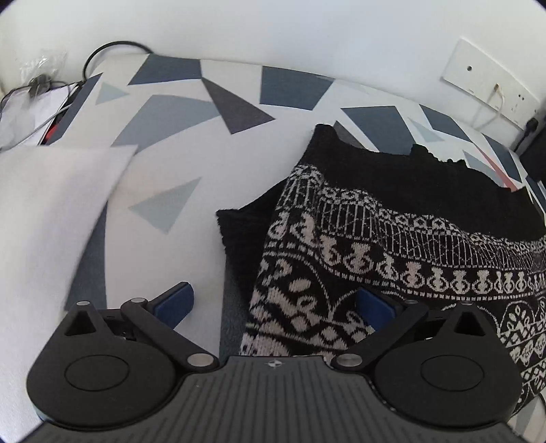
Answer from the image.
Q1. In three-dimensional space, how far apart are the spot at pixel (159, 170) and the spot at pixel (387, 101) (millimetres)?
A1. 330mm

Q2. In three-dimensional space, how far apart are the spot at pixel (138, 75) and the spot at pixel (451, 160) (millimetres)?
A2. 441mm

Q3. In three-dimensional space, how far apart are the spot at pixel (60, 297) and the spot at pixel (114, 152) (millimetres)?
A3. 144mm

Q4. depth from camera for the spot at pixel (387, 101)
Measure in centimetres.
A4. 32.7cm

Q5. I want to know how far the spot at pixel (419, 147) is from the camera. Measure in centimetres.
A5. 24.8cm

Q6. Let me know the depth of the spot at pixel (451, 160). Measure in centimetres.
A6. 25.7cm

